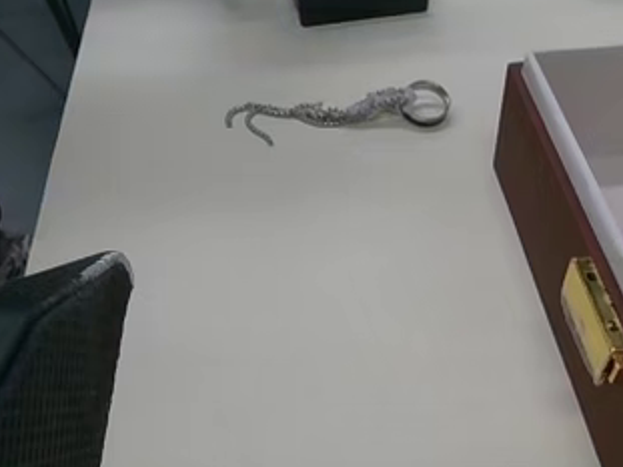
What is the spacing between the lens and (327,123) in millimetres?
349

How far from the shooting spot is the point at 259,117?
13.94 inches

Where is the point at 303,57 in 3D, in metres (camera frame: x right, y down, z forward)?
(-0.004, -0.087, 0.386)

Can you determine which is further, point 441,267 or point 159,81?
point 159,81

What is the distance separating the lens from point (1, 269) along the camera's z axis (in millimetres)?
980

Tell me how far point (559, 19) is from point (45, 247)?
27.6 centimetres

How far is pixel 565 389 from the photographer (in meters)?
0.25

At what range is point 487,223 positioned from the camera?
30.0 centimetres

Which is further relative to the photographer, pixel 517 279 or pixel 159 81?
pixel 159 81

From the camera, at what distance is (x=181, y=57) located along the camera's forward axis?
391 mm

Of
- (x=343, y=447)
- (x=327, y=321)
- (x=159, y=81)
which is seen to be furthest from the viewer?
(x=159, y=81)

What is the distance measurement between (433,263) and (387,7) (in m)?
0.17

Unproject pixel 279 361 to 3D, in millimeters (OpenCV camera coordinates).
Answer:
(-10, 42, 262)

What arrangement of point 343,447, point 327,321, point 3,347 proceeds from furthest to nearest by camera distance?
point 327,321
point 343,447
point 3,347

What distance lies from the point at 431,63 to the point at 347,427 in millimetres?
202

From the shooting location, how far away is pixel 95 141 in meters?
0.35

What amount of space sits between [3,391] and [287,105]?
304 millimetres

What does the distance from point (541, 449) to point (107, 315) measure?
0.18 metres

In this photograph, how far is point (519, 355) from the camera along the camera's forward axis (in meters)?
0.26

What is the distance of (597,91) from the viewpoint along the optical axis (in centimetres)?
28.5

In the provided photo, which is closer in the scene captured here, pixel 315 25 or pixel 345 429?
pixel 345 429

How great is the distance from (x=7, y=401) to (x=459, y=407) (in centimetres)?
19.9

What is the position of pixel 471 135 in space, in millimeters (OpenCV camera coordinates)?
(70, -43, 337)
